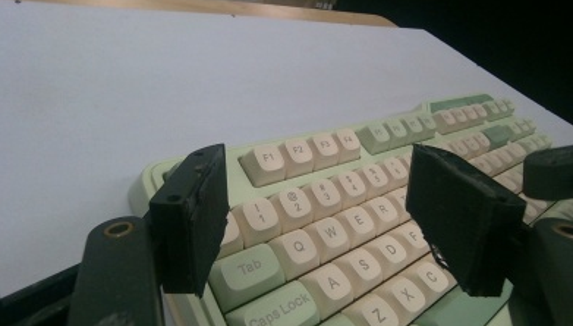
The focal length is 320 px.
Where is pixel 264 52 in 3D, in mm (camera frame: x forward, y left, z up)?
(327, 23, 114)

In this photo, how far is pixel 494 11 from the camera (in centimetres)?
88.6

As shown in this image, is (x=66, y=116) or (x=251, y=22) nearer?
(x=66, y=116)

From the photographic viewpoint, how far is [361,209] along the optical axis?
159 mm

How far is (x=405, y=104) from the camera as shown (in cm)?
33.8

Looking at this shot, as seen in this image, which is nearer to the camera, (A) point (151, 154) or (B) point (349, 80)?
(A) point (151, 154)

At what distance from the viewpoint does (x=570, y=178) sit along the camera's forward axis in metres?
0.165

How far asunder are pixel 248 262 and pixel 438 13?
119.3 centimetres

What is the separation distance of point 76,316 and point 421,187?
90 mm

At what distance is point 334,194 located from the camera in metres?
0.158

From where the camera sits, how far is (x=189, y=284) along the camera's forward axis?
7.2 centimetres

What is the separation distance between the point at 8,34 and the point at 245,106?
0.176m

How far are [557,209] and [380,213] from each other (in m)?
0.155

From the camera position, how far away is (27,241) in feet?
0.437

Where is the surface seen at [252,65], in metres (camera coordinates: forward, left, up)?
(0.300, 0.032, 0.092)

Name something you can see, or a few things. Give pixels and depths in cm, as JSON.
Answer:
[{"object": "keyboard", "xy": [320, 144], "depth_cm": 17.6}]

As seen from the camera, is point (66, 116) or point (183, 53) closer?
point (66, 116)

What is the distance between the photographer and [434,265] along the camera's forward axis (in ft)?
0.496
